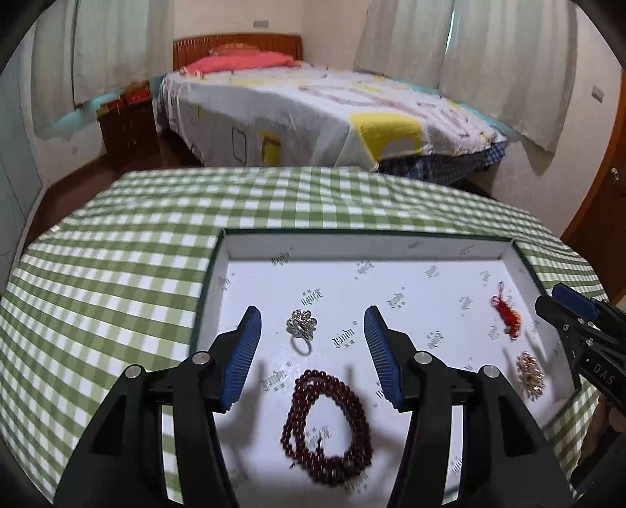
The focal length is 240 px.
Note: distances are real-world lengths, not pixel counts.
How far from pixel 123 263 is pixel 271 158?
1.438 feet

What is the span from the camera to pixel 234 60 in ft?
4.351

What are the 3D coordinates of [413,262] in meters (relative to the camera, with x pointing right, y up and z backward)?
(0.100, -0.010, -0.227)

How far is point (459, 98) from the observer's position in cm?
112.2

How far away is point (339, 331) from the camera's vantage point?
0.172 meters

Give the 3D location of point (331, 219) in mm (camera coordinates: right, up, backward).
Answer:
(19, 35, -253)

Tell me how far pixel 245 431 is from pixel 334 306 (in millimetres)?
115

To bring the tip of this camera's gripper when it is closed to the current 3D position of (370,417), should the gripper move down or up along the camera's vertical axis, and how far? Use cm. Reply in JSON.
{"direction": "down", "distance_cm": 7.4}

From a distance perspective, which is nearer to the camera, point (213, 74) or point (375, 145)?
point (375, 145)

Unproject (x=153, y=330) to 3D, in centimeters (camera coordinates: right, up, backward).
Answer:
(-12.7, -6.3, -15.4)

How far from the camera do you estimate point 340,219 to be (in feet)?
0.828

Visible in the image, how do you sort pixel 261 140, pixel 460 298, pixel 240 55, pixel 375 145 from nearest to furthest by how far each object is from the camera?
1. pixel 460 298
2. pixel 375 145
3. pixel 261 140
4. pixel 240 55

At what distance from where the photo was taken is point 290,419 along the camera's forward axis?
120 millimetres

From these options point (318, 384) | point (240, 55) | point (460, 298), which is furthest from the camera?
point (240, 55)

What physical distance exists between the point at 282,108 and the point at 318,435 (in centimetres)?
54.2

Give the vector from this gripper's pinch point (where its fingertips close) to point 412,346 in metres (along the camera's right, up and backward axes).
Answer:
(0.039, -0.002, 0.048)

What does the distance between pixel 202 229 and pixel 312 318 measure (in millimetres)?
149

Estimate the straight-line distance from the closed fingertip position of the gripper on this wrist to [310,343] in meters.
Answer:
0.045

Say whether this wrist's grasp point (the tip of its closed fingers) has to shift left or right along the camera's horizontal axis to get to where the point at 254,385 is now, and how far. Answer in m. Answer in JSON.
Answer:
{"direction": "left", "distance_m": 0.039}

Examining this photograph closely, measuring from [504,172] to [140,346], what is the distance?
6.018 feet

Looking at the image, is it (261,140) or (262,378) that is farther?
(261,140)

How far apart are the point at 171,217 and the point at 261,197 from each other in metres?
0.111

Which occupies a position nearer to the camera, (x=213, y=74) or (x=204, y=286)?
(x=204, y=286)

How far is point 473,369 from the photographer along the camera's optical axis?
0.491 ft

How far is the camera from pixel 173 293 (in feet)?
0.592

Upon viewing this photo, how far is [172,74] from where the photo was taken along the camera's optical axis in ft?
4.269

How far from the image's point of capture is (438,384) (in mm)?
60
